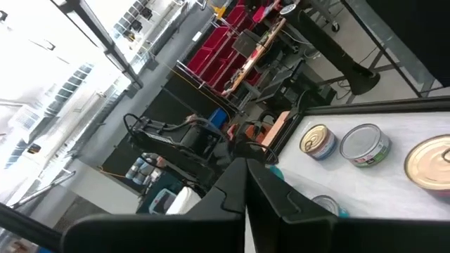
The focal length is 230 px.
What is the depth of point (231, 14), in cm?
473.3
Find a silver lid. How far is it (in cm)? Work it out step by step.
Pixel: (361, 139)
Opposite edges: (341, 153), (378, 128)
Apparent size = √((378 − 341)² + (153 − 128)²) = 45 px
Actual size ≈ 8.3 cm
Distance = focal length × actual size ÷ apparent size = 230 × 8.3 ÷ 45 = 42.4 cm
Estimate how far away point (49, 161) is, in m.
4.16
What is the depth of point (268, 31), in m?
3.90
